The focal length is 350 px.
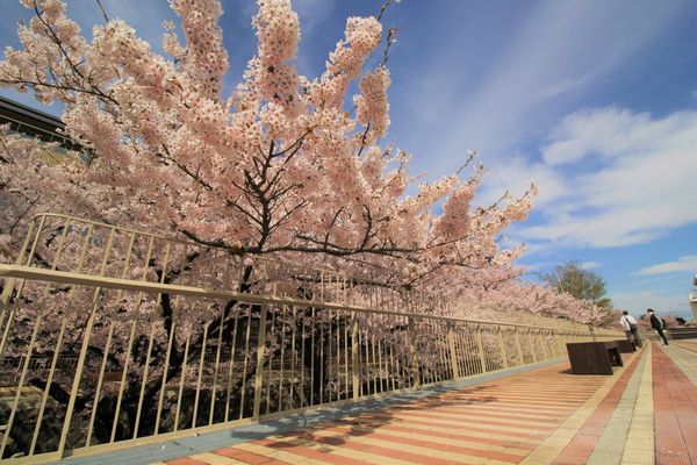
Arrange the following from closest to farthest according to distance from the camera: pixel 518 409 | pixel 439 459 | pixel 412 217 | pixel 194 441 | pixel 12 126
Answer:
1. pixel 439 459
2. pixel 194 441
3. pixel 518 409
4. pixel 412 217
5. pixel 12 126

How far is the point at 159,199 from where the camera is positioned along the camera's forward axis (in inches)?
221

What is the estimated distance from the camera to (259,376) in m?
3.80

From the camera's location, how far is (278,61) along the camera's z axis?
3.77 m

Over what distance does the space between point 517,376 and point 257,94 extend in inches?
329

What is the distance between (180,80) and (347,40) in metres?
2.07

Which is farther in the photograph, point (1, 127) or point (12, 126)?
point (12, 126)

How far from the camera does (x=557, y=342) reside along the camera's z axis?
16.0m

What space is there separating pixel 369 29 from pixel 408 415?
4.74 m

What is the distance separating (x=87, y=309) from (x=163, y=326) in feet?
4.39

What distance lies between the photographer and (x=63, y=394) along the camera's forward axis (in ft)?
21.9

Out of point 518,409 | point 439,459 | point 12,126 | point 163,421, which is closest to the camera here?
point 439,459

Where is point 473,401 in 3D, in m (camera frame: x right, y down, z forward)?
(1.80, 2.43, 4.98)

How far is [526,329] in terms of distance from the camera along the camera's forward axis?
41.0 feet

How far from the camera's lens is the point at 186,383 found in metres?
8.73

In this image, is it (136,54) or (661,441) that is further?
(136,54)

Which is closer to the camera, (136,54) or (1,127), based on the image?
(136,54)

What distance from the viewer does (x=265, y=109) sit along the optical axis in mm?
3611

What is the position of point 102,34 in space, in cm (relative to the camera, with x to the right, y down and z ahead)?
(-273, -220, 384)

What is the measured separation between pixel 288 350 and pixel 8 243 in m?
7.14

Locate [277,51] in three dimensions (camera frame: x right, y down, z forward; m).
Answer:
(-0.77, -1.94, 3.72)

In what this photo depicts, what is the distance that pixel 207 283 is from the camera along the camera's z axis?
6.59 metres

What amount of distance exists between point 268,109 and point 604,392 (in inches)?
233
